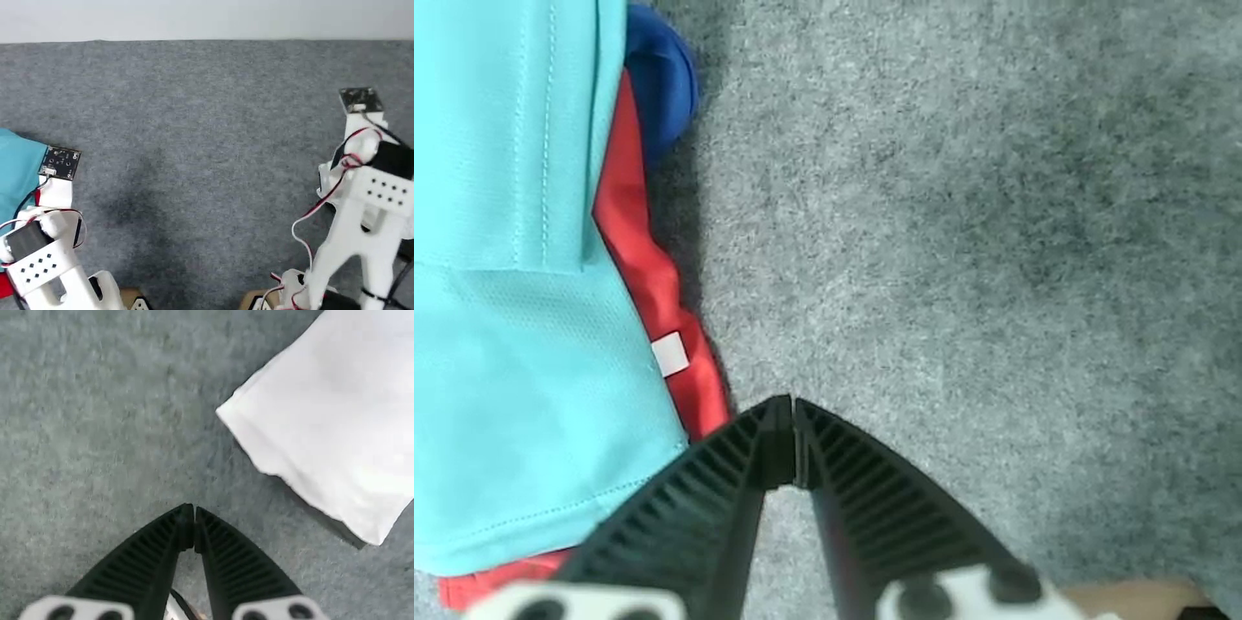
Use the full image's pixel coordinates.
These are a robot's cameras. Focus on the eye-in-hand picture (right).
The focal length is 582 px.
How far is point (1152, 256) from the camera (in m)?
0.182
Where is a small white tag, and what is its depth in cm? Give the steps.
Pixel: (670, 353)
Edges: (664, 337), (677, 371)
Size in pixels = √((677 - 664)² + (371 - 337)²) = 36 px
True size ≈ 1.3 cm
Depth = focal length · true size / size in pixels = 582 · 1.3 / 36 = 21.0 cm
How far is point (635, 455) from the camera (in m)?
0.200
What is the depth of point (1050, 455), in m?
0.193
